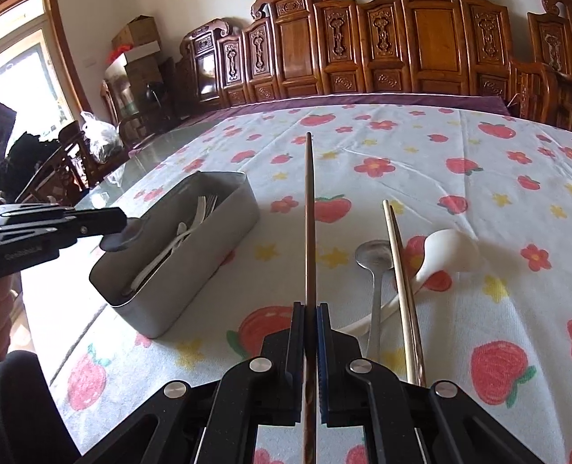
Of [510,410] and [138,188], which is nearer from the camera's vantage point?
[510,410]

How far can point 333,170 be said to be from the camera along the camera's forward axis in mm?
377

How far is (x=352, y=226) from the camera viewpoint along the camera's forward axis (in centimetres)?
27.9

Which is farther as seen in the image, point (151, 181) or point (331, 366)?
point (151, 181)

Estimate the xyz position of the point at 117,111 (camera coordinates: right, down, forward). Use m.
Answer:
(-1.268, -0.902, 1.615)

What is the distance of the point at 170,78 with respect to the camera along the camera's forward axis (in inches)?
70.51

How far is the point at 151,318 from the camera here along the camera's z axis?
21.8 cm

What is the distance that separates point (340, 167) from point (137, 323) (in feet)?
1.060

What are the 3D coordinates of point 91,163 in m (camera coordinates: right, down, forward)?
(-1.288, -0.463, 1.423)

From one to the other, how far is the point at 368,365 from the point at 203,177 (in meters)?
0.343

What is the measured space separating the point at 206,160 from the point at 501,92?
3.846 feet

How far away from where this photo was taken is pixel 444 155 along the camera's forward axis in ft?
1.125

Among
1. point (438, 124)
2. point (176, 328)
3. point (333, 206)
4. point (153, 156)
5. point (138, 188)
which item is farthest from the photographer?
point (153, 156)

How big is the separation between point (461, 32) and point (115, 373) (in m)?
1.442

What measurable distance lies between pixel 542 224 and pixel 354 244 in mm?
219

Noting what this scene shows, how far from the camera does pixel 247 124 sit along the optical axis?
0.705 meters

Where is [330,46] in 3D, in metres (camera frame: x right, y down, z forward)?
(0.196, -0.922, 1.116)

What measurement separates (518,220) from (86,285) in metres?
0.586

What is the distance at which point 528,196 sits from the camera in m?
0.233

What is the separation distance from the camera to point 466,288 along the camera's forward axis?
18.4 centimetres

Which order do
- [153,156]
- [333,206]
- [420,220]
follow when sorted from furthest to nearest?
[153,156] > [333,206] > [420,220]

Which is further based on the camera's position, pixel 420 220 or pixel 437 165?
pixel 437 165

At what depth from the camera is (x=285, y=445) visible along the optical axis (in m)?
0.137
